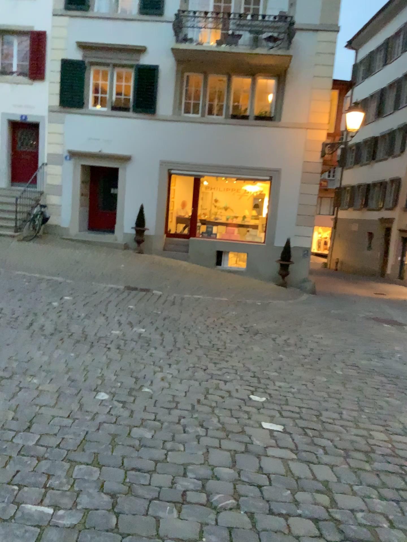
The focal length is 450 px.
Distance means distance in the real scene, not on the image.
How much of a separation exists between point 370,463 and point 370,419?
32.9 inches

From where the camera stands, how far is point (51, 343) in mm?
4180

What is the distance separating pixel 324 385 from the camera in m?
4.26

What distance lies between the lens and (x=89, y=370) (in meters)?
3.66

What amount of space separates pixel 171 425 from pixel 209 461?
45 centimetres

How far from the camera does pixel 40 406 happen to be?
2.87 metres

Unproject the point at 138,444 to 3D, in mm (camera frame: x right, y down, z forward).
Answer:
(-372, 1030, 2590)

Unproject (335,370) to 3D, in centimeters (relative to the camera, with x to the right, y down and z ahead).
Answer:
(140, 112, 480)

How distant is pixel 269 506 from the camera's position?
2.21 meters

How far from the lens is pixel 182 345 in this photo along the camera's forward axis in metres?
4.90

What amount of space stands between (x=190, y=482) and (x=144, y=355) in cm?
210

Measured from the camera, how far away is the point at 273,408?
3479mm

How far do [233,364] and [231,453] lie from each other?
1851 mm

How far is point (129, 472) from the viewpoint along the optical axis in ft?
7.56

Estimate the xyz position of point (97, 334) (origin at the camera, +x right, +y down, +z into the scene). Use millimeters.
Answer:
(-1102, 729, 4738)

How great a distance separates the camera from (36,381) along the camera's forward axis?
3.26 metres
